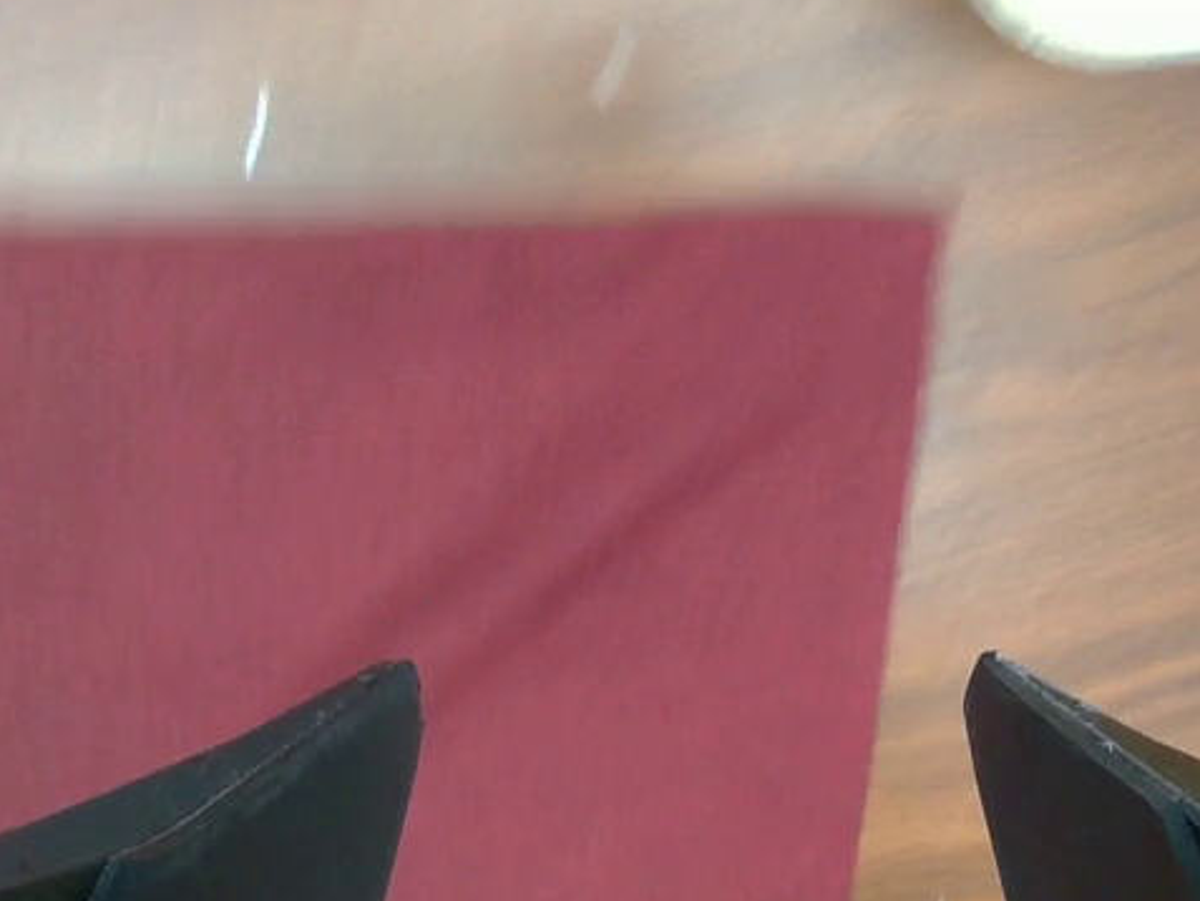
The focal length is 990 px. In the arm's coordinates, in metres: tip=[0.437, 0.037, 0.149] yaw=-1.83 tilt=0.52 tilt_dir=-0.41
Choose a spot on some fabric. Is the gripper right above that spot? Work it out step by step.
Fabric: pixel (582, 469)
Spot straight below the gripper: (652, 452)
Gap right in the image ≈ -0.020 m
Gap up in the image ≈ -0.004 m
Image right, in the arm's axes = (cos(yaw), sin(yaw)) = (cos(-1.83), sin(-1.83)) = (-0.256, -0.967)
Image up, in the arm's axes = (-sin(yaw), cos(yaw)) = (0.967, -0.256)
Move = gap right × image right + gap up × image up = -0.020 × (-0.256, -0.967) + (-0.004) × (0.967, -0.256) = (0.001, 0.020) m
New position = tip + move = (0.437, 0.037) + (0.001, 0.020) = (0.438, 0.057) m
Length of the move = √(0.001² + 0.020²) = 0.02002 m
Lined up (within 0.02 m)? 0.02002 ≥ 0.02, so no
